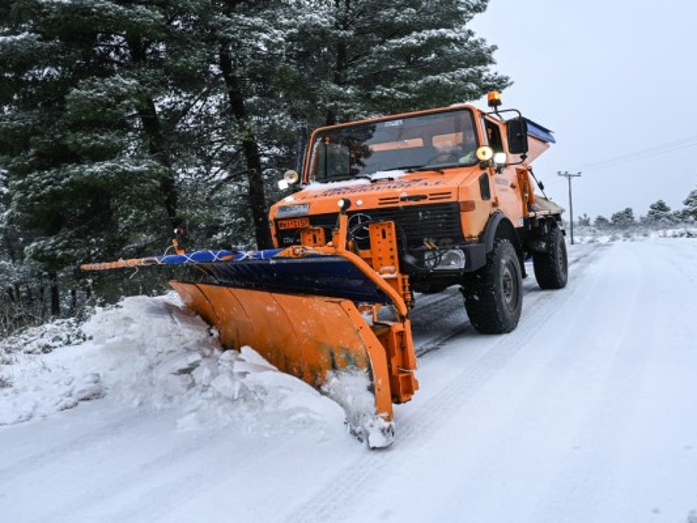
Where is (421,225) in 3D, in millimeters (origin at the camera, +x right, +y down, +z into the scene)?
(620, -303, 4168)

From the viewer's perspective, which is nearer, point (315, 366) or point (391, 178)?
point (315, 366)

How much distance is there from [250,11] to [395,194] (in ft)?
25.3

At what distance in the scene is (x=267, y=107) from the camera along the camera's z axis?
10.3 metres

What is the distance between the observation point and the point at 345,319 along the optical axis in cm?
272

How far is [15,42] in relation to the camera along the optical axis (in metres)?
7.48

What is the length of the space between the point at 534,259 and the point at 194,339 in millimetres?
5238

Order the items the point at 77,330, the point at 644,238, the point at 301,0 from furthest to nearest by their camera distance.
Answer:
the point at 644,238
the point at 301,0
the point at 77,330

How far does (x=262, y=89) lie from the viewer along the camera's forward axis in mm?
10420

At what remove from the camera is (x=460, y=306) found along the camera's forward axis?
6463 mm

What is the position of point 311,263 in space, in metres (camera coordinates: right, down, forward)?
(-0.23, 0.01, 3.09)

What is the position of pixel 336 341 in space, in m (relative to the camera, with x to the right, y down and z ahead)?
(-0.07, 0.47, 2.87)

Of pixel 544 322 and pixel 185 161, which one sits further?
pixel 185 161

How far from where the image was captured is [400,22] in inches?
463

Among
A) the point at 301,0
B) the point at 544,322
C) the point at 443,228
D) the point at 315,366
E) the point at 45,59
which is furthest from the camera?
the point at 301,0

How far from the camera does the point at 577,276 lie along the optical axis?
8.72 meters

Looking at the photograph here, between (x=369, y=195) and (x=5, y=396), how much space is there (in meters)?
3.21

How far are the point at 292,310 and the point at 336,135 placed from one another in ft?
9.19

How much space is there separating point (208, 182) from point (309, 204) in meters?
6.09

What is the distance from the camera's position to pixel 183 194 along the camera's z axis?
8.96 m

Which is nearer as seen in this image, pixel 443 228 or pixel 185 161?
pixel 443 228

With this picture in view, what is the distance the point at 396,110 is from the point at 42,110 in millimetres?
7115

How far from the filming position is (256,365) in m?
3.32
